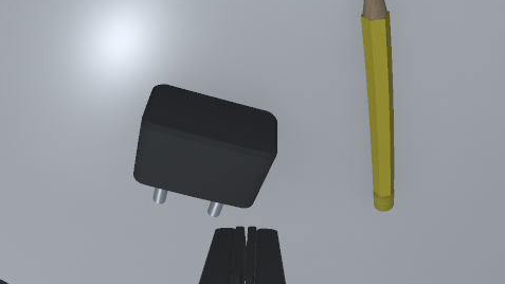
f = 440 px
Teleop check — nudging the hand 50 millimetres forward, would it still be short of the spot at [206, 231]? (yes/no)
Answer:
no
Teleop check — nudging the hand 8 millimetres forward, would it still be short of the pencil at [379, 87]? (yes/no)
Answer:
yes
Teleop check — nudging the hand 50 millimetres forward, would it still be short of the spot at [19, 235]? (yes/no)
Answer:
no
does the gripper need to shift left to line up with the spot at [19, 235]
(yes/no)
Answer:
yes
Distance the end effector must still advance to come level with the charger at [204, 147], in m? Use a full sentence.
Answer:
Only counting the approach direction, the charger at [204, 147] is forward of the fingertip plane by 0.007 metres.
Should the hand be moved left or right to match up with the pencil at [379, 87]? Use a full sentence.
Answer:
To line up with the pencil at [379, 87], the gripper must shift right.
